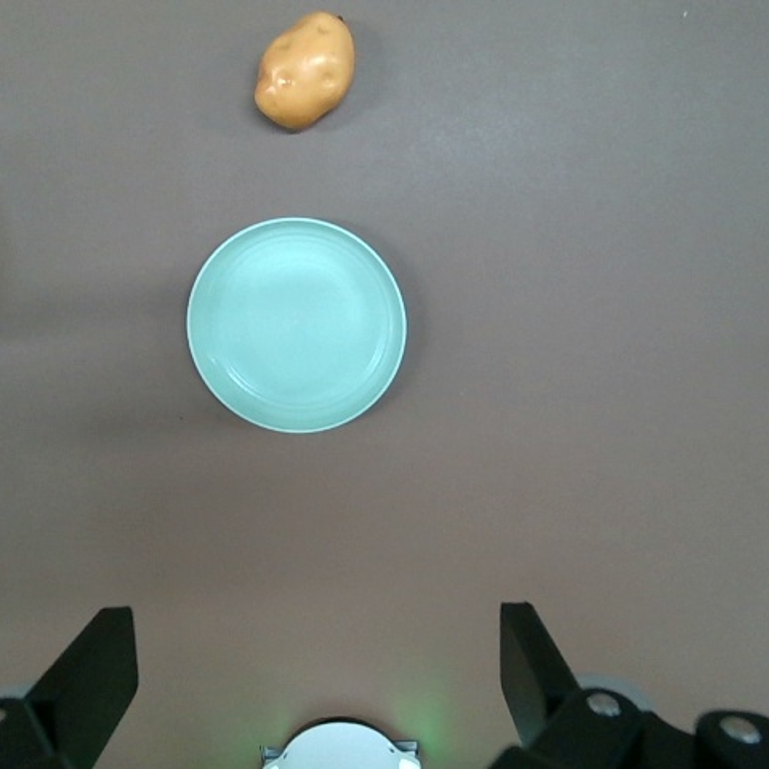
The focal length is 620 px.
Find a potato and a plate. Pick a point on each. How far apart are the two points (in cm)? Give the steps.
Potato: pixel (308, 68), depth ≈ 47.3 cm
Plate: pixel (297, 311), depth ≈ 56.9 cm
Gap across the image ≈ 17.8 cm
Depth gap = 56.9 - 47.3 = 9.6 cm
Distance = √(gap across the image² + depth gap²) = √(17.8² + 9.6²) = 20.2 cm
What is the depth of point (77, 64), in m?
0.514
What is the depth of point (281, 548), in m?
0.648
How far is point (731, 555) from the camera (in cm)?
66.3
